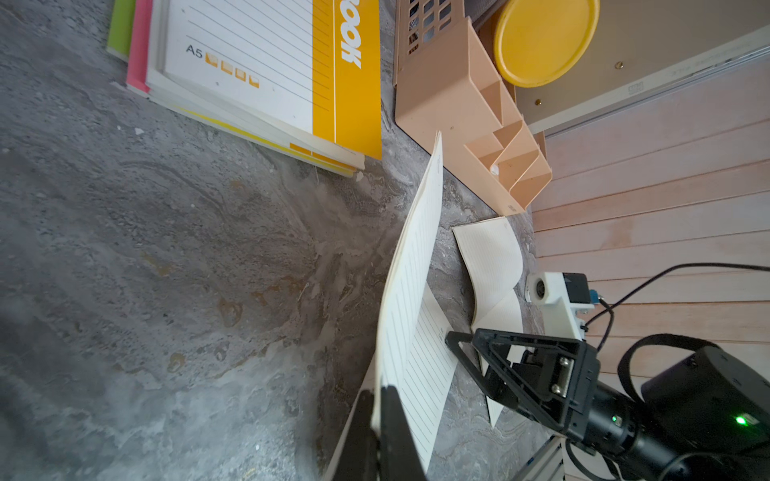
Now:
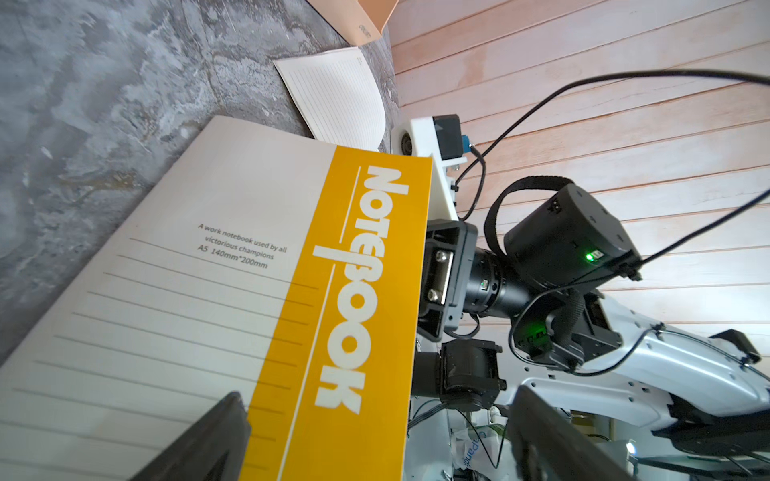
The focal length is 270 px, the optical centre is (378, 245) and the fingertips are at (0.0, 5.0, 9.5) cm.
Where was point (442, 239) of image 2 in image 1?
[565, 349]
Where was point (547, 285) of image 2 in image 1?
[697, 445]
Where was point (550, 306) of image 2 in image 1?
[710, 479]
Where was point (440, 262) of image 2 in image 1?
[563, 366]
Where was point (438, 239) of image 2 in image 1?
[562, 348]
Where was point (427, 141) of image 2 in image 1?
[558, 288]
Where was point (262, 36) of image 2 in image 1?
[449, 215]
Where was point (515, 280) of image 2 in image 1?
[659, 435]
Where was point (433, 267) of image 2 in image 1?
[557, 369]
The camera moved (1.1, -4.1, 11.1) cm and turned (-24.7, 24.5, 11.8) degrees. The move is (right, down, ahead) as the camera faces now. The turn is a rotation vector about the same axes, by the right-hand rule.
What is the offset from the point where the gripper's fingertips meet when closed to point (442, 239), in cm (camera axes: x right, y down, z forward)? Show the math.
In image 1: (565, 349)
Lens distortion: small, but non-square pixels can throw off triangulation
Depth by eye ≈ 15.6 cm
Right of the camera = (x − centre x) × depth ÷ focal length = (442 − 378) × 15.6 ÷ 270 = 3.7 cm
Down from the camera = (y − centre y) × depth ÷ focal length = (239 − 245) × 15.6 ÷ 270 = -0.3 cm
Offset = (right, down, depth) − fingertips = (3.7, -0.3, 15.6) − (0.0, 5.0, 9.5) = (3.7, -5.3, 6.1) cm
Is that point where the fingertips would close? no
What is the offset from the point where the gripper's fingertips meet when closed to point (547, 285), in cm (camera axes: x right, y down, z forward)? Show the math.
In image 1: (697, 445)
Lens distortion: small
Corrected for the turn = (697, 445) rotated by (24.7, -24.5, -11.8) degrees = (496, 239)
Parallax in x = 496 − 547 = -51 px
Pixels from centre = 496 − 378 = 118 px
Depth = (focal length × move right − pixels from centre × move ahead) ÷ parallax = (270 × 1.1 − 118 × 11.1) ÷ (-51) = (297 − 1309.8) ÷ (-51) = -1012.8 ÷ (-51) = 19.9 cm
Right of the camera ≈ 12.5 cm
Down from the camera ≈ 2.7 cm
Offset = (right, down, depth) − fingertips = (12.5, 2.7, 19.9) − (0.0, 5.0, 9.5) = (12.5, -2.3, 10.4) cm
Is that point where the fingertips would close? no
